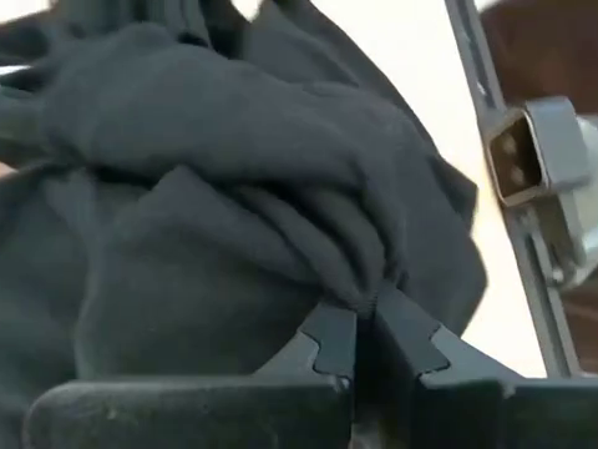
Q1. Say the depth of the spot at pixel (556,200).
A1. 20.6 cm.

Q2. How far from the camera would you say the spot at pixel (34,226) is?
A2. 15.0 cm.

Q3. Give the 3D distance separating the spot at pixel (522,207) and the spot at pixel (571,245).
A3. 3.4 cm.

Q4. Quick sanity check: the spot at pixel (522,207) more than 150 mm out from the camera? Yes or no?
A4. Yes.

